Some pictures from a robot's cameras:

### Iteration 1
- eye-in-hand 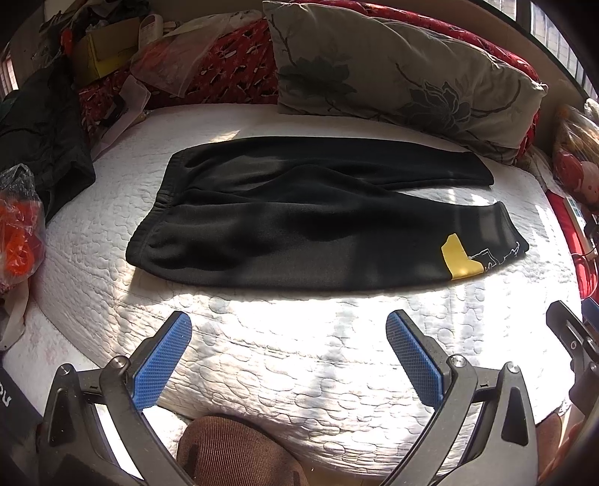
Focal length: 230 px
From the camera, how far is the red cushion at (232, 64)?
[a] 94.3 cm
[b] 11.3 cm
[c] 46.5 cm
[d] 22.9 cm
[c] 46.5 cm
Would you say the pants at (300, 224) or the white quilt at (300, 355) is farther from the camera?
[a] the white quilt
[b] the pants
[b] the pants
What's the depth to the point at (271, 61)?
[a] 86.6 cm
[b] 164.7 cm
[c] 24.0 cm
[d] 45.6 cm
[d] 45.6 cm

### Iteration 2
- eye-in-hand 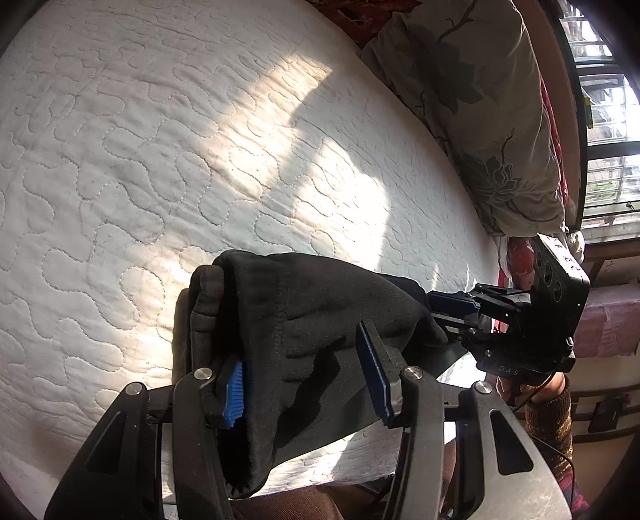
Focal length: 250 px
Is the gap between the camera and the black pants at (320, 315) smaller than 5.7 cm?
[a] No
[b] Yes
[a] No
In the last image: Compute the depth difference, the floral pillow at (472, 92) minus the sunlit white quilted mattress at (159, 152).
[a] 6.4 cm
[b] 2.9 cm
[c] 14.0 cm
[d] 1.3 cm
[c] 14.0 cm
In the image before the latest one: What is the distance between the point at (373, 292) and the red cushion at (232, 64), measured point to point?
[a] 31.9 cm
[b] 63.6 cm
[b] 63.6 cm
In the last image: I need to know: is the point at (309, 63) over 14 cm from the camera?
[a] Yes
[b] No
[a] Yes
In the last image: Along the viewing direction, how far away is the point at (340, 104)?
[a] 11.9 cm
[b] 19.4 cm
[b] 19.4 cm
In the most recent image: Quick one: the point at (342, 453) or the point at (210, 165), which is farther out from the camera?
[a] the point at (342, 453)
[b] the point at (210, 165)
[a] the point at (342, 453)
